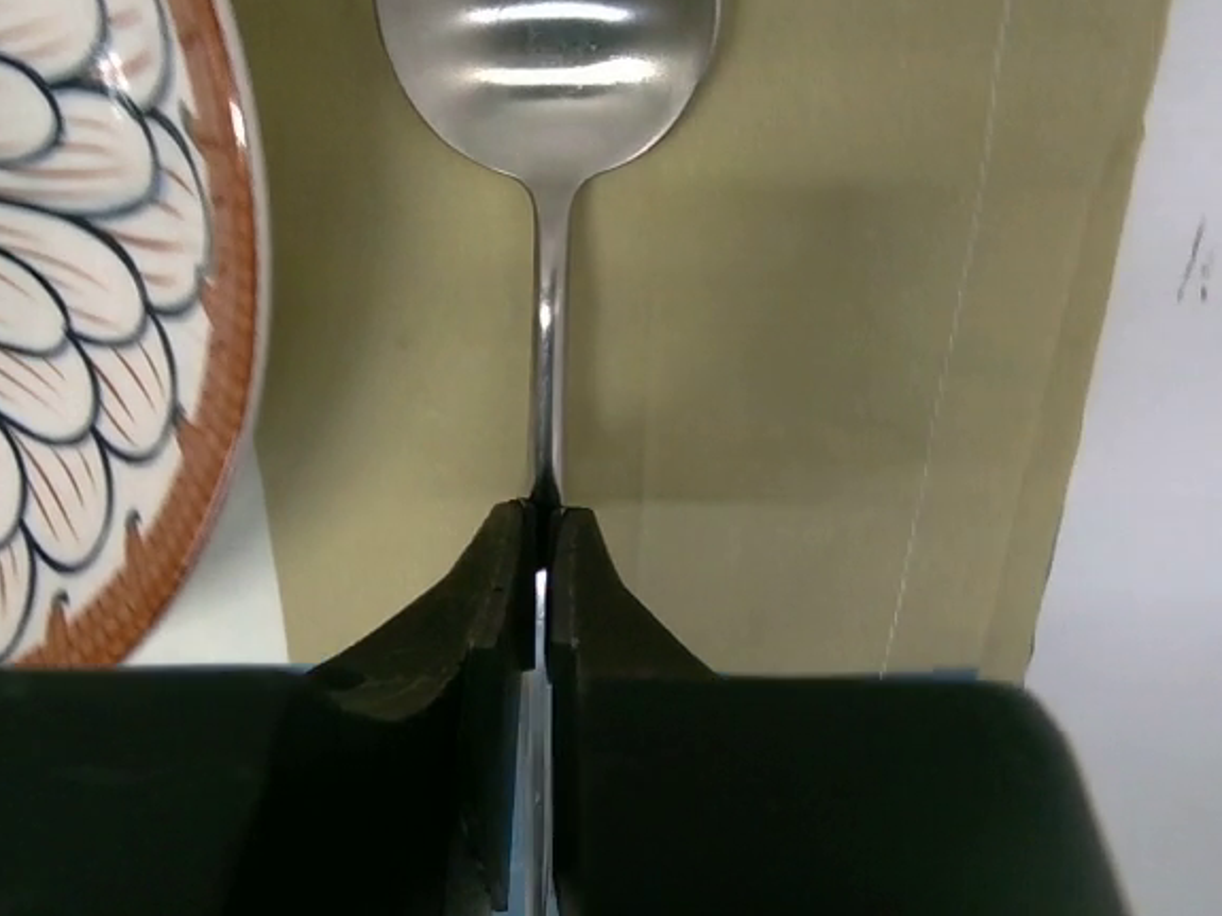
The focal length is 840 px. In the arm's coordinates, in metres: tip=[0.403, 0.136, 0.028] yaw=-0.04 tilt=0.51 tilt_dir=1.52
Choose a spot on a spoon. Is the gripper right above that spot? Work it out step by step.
Spoon: at (547, 37)
Where the gripper would land: (547, 504)
Error right in the picture ≈ 0.002 m
Error up in the picture ≈ 0.080 m
Picture right, in the arm's axes = (cos(yaw), sin(yaw)) = (cos(-0.04), sin(-0.04)) = (0.999, -0.040)
Picture up, in the arm's axes = (-sin(yaw), cos(yaw)) = (0.040, 0.999)
Move = error right × picture right + error up × picture up = 0.002 × (0.999, -0.040) + 0.080 × (0.040, 0.999) = (0.005, 0.080) m
Goal = tip + move = (0.403, 0.136) + (0.005, 0.080) = (0.408, 0.216) m
Length of the move = √(0.005² + 0.080²) = 0.080 m
Lined up (within 0.02 m)? 0.080 ≥ 0.02, so no
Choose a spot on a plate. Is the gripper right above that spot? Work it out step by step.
Plate: at (75, 222)
Where the gripper would land: (547, 504)
Error right in the picture ≈ -0.069 m
Error up in the picture ≈ 0.054 m
Picture right, in the arm's axes = (cos(yaw), sin(yaw)) = (cos(-0.04), sin(-0.04)) = (0.999, -0.040)
Picture up, in the arm's axes = (-sin(yaw), cos(yaw)) = (0.040, 0.999)
Move = error right × picture right + error up × picture up = -0.069 × (0.999, -0.040) + 0.054 × (0.040, 0.999) = (-0.067, 0.057) m
Goal = tip + move = (0.403, 0.136) + (-0.067, 0.057) = (0.336, 0.193) m
Length of the move = √((-0.067)² + 0.057²) = 0.088 m
Lined up (within 0.02 m)? 0.088 ≥ 0.02, so no
